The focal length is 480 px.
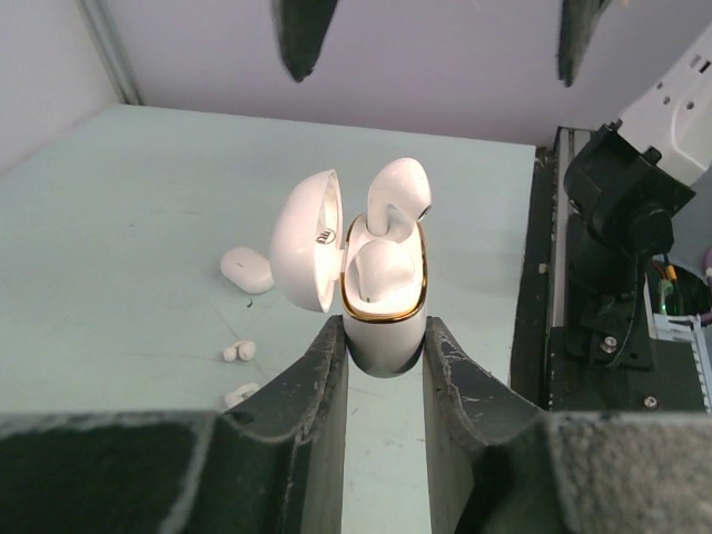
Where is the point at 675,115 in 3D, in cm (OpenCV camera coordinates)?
(22.6, -10.8, 31.7)

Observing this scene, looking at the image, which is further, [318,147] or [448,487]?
[318,147]

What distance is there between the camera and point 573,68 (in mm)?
130

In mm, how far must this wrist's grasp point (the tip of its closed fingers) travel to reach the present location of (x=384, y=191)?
42

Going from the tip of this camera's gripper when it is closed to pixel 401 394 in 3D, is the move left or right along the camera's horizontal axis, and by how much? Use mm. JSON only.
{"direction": "right", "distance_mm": 26}

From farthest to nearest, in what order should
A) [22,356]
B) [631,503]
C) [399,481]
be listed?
[22,356] → [399,481] → [631,503]

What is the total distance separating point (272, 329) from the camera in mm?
449

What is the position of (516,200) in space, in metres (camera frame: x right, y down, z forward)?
(0.194, -0.080, 0.560)

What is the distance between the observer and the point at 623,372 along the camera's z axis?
14.62 inches

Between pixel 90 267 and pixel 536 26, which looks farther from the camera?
pixel 536 26

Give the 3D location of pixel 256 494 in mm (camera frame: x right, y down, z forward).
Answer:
(-10, 24, 52)

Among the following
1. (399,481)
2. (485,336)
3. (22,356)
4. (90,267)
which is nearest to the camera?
(399,481)

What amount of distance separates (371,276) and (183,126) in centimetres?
73.4

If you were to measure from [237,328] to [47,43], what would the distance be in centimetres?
57.7

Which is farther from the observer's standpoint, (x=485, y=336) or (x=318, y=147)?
(x=318, y=147)

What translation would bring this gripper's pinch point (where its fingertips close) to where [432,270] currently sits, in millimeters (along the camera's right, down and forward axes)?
(68, -14, 338)

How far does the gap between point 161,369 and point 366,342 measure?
35.9 centimetres

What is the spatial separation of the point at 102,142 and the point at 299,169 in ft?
1.049

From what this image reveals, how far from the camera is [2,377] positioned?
0.440 m

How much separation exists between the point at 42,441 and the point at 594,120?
0.744 metres

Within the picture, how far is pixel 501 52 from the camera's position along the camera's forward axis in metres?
0.628

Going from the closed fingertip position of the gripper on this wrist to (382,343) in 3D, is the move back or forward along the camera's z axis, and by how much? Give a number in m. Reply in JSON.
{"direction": "back", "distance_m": 0.030}

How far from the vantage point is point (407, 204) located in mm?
132

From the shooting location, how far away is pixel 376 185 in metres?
0.134

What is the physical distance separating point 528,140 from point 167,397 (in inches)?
23.13

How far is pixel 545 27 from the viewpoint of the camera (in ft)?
1.936

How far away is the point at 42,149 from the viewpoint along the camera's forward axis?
29.21 inches
